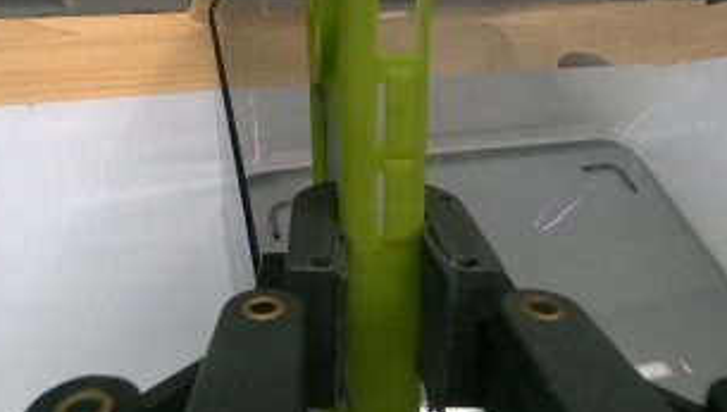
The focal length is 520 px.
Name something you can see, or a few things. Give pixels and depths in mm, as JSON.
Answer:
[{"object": "lime-green phone case", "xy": [375, 151], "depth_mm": 87}]

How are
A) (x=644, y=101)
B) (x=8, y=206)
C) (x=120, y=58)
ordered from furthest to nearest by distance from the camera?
(x=644, y=101) → (x=120, y=58) → (x=8, y=206)

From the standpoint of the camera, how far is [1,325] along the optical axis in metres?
0.177

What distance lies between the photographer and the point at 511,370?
0.068 meters

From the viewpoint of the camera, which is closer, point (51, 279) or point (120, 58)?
point (51, 279)

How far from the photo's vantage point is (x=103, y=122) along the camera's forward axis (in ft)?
0.781

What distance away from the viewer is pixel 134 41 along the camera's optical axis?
0.993 feet

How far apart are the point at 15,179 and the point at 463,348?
0.702 feet

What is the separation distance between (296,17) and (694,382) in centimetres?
21.1

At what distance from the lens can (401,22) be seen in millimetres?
81

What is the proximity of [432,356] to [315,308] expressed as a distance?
0.87 inches

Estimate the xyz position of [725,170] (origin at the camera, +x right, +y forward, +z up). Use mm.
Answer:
(200, 303, 20)

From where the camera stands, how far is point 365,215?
0.091m

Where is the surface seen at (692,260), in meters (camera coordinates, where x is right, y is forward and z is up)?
(0.155, 0.257, -0.026)

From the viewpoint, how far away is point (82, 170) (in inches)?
8.69

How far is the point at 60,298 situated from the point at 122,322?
0.085 ft

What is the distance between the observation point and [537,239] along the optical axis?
0.247 metres

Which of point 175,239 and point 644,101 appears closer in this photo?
point 175,239
